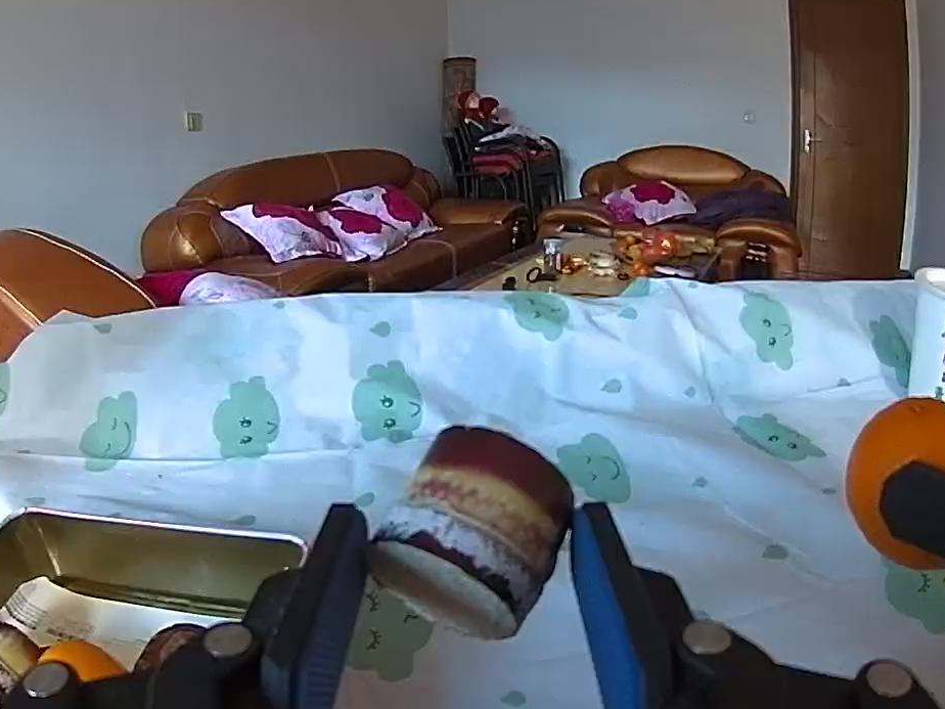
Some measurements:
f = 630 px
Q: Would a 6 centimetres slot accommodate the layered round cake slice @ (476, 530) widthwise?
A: yep
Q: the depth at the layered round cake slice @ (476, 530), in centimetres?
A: about 10.5 centimetres
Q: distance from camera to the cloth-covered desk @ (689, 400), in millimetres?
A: about 408 millimetres
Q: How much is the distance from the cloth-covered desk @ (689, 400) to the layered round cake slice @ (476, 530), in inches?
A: about 13.3 inches
